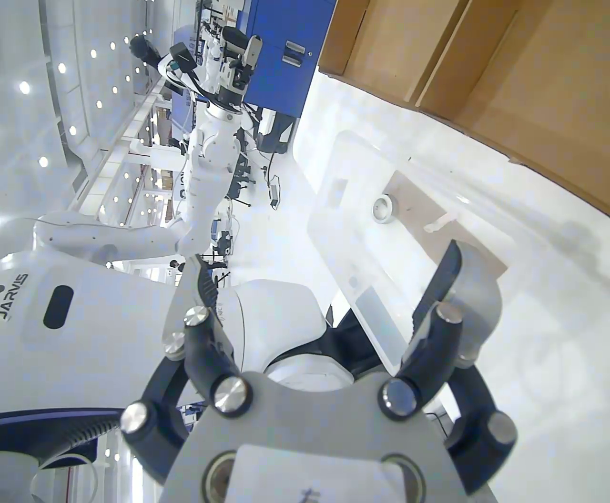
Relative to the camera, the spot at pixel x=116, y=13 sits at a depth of 3.80 m.
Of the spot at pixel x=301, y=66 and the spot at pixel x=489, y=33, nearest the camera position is the spot at pixel x=489, y=33.
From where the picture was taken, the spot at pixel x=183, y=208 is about 0.60 m away.
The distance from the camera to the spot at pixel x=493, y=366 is 0.25 m.
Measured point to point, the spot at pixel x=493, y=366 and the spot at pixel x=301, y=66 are 1.45 m apart.
